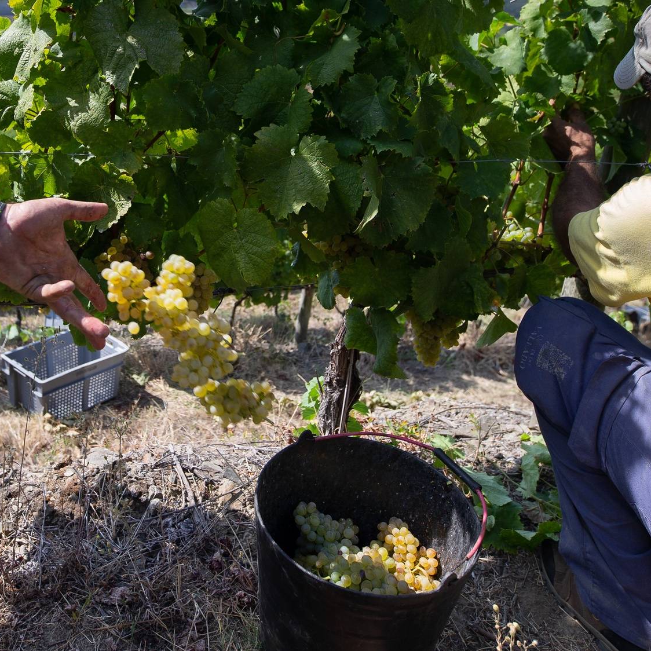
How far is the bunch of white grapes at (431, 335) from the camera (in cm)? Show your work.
Endpoints: (432, 318), (432, 366)
True size ≈ 16.0 cm
Size in the image = 366 − 318 = 48 px
Focal length ≈ 730 px
Depth = focal length × true size ÷ size in the image = 730 × 16.0 ÷ 48 = 243.3 cm
